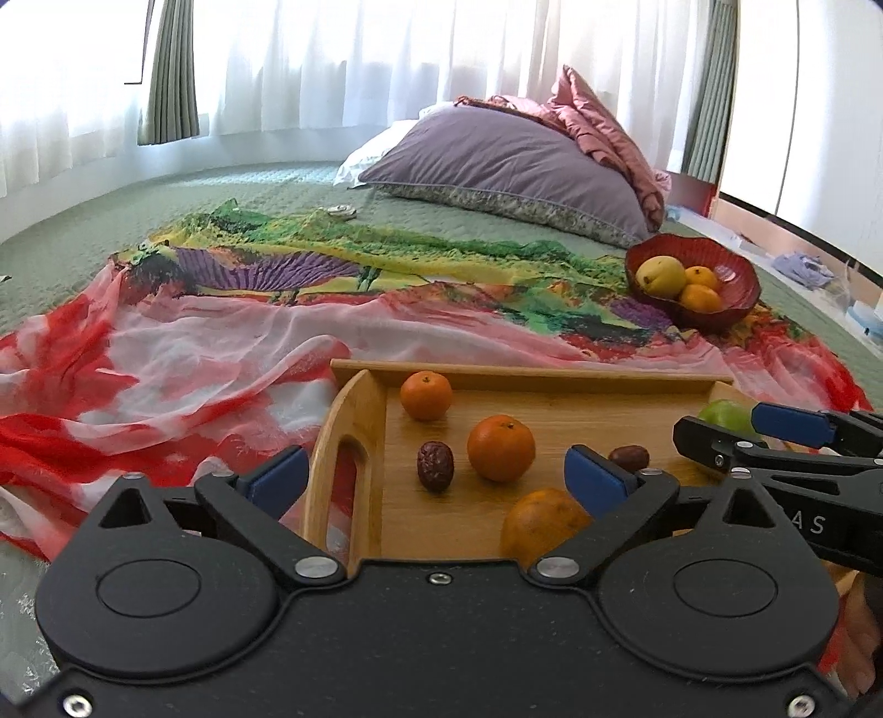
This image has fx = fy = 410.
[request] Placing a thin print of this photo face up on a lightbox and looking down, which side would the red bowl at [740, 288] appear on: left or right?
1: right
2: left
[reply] 1
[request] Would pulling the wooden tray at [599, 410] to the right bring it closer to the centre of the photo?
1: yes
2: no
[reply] 2
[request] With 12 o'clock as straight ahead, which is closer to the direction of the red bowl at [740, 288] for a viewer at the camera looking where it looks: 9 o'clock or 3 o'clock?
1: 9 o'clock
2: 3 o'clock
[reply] 2
